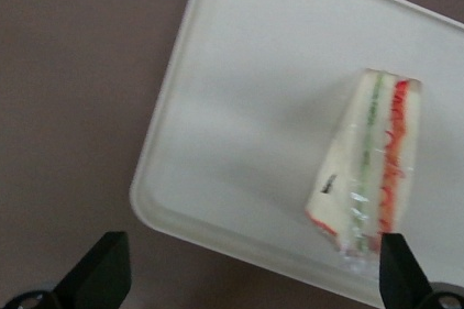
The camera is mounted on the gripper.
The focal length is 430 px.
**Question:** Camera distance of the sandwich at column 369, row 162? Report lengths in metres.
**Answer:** About 0.316 m

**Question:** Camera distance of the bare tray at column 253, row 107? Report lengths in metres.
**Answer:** About 0.365 m

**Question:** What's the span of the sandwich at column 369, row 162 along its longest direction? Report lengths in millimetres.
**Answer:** About 145 mm

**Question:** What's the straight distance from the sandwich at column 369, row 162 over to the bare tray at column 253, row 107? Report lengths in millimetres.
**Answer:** About 110 mm

